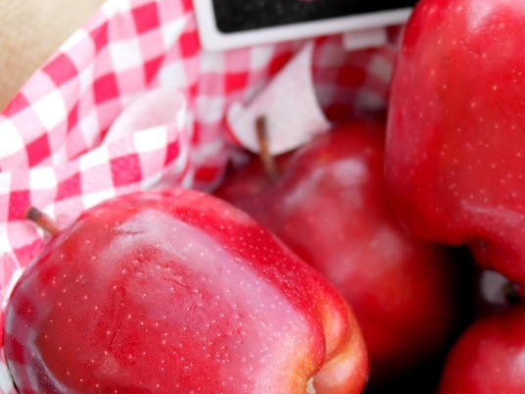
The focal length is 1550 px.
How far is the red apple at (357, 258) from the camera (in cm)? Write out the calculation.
Edge pixels: (251, 160), (421, 360)
True span ≈ 7.1 cm
Span in pixels = sqrt((421 - 251)^2 + (360 - 160)^2) = 262 px
Depth = focal length * true span / span in pixels = 1550 * 7.1 / 262 = 42.0 cm
